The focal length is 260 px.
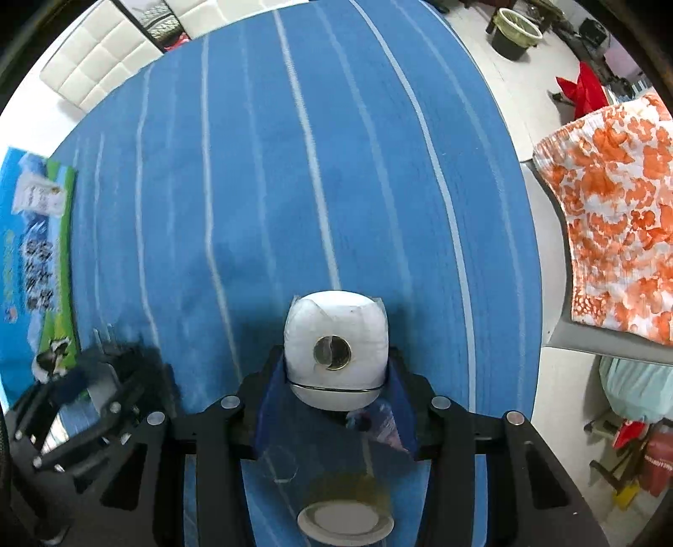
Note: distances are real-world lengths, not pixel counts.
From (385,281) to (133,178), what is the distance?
8.00 inches

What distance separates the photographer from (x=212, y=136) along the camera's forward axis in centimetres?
13.7

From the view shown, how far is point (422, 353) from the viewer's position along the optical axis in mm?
130

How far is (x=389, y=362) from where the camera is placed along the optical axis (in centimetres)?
10.4

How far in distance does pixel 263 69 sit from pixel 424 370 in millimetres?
223

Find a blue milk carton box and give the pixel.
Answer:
(34, 236)

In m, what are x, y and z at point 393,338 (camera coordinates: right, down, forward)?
(0.031, 0.026, 0.131)

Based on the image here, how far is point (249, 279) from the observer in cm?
13.8

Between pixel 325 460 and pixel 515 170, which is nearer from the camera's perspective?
pixel 515 170

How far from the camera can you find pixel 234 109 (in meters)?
0.134

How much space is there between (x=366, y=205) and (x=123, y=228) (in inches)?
7.17

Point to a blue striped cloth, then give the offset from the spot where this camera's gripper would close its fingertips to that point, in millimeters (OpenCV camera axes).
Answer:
(295, 168), offset (-23, -102, 3)

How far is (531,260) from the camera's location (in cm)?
12.0

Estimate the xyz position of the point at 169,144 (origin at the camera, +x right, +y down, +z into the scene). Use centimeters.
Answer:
(-12.1, -10.4, 14.0)

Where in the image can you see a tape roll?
[345, 516]

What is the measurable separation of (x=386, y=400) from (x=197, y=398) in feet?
0.404

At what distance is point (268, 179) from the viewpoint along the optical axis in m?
0.134

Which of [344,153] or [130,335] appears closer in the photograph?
[344,153]

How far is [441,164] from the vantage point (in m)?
0.123
